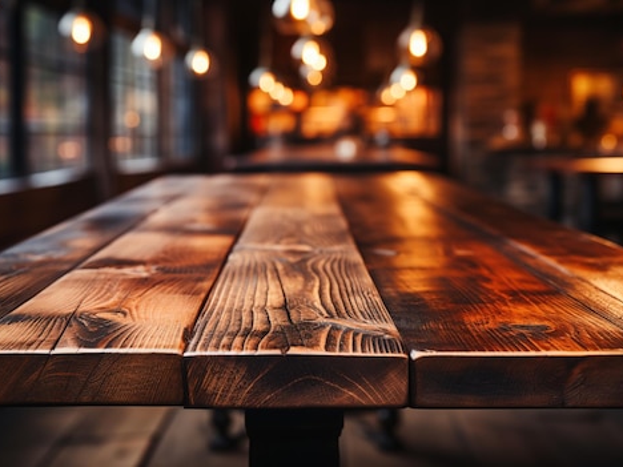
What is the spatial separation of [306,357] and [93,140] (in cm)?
585

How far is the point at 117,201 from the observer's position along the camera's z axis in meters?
2.57

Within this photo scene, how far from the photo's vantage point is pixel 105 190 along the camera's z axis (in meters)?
6.44

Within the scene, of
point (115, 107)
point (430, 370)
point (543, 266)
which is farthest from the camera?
point (115, 107)

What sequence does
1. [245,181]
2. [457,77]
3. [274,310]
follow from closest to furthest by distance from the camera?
[274,310]
[245,181]
[457,77]

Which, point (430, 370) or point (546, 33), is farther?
point (546, 33)

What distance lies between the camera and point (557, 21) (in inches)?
536

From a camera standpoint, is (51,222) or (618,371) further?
(51,222)

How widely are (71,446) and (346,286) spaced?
1.97 m

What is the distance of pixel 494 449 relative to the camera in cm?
285

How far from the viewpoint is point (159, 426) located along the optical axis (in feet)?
10.2

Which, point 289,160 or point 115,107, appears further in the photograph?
point 115,107

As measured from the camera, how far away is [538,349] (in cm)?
88

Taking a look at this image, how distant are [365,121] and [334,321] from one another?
1255 cm

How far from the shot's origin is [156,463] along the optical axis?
2.73 m

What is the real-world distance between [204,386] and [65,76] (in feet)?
18.2

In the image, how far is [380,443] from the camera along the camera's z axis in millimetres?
2880

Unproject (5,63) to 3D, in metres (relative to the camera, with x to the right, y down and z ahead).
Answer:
(-1.80, -1.01, 4.89)

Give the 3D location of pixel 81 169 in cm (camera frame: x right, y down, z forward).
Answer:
(-176, -49, 636)

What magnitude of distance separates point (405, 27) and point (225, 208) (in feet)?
35.9

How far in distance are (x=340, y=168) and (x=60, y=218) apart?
1.91m

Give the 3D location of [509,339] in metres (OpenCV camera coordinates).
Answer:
(0.22, 0.12, 0.92)

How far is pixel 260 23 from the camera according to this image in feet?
43.7
